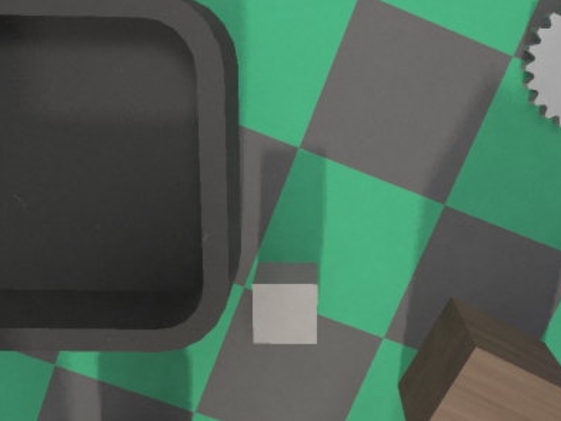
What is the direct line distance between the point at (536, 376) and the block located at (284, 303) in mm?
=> 85 millimetres
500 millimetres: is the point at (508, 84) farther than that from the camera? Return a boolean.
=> false
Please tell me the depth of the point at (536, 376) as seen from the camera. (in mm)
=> 211 millimetres
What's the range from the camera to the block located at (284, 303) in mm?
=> 230 millimetres
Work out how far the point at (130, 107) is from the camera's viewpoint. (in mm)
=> 235 millimetres
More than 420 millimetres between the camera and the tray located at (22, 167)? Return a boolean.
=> false
